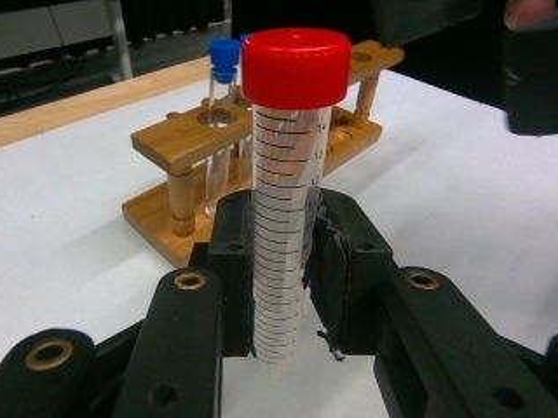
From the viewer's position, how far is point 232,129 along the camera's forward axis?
208 mm

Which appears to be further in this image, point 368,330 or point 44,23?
point 44,23

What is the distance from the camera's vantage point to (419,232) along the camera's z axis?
0.285 m

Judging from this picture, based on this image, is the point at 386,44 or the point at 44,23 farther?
the point at 44,23

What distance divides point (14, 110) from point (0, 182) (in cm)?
159.6

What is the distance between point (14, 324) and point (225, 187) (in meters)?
0.145

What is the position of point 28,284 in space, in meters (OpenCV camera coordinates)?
(-0.153, 0.046, 0.218)

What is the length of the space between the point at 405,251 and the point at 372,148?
130mm

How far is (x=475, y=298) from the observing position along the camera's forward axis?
0.805ft

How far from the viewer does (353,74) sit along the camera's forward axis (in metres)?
0.283

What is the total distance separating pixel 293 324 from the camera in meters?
0.104

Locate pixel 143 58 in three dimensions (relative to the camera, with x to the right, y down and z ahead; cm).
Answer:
(-75.2, -83.9, 204.2)

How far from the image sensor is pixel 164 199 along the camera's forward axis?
0.866 feet

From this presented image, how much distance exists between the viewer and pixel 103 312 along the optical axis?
0.689ft

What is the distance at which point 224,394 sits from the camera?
18.5 cm

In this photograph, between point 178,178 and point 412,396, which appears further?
point 178,178

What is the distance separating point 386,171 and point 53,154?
29.3 cm
